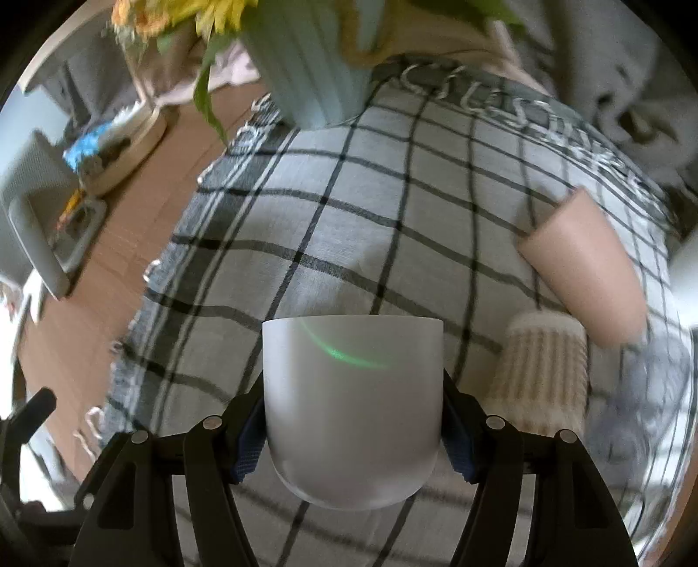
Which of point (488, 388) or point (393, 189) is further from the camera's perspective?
point (393, 189)

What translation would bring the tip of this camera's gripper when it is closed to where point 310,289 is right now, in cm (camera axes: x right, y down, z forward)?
(-2.8, -4.3, 4.0)

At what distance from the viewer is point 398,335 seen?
0.07 metres

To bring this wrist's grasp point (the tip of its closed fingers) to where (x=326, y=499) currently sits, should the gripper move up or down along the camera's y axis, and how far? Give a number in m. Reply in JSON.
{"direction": "down", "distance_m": 0.026}

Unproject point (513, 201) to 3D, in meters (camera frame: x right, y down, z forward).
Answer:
(0.139, -0.085, 0.192)

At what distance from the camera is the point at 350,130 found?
0.738 ft

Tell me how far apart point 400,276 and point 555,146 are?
0.28m

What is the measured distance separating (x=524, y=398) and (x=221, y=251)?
0.692 ft

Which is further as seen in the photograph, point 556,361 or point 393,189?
point 393,189

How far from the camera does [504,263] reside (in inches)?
6.79

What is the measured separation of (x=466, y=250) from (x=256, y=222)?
15.6cm

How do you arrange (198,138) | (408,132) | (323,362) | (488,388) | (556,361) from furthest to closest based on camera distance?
(198,138), (408,132), (488,388), (556,361), (323,362)

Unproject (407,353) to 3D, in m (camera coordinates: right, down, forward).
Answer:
(0.015, 0.015, 0.072)

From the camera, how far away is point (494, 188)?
7.74 inches

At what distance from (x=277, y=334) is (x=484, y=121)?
316 mm

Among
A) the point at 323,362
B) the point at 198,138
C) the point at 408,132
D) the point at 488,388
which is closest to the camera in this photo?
the point at 323,362

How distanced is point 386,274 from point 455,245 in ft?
0.18

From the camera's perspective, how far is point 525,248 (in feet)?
0.49

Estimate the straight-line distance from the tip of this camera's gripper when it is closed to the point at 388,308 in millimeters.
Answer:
51

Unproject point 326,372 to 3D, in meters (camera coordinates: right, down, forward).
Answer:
(-0.007, 0.019, 0.070)

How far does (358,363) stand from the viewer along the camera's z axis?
0.225ft

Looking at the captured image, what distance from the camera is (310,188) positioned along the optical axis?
0.652 feet

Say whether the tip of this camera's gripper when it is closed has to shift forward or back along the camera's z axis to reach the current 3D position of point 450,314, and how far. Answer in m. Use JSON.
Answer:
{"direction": "forward", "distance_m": 0.032}

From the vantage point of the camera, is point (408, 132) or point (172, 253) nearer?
point (172, 253)

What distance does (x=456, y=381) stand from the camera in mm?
147

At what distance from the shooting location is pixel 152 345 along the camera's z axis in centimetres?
16.0

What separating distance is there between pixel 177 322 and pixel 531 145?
15.20 inches
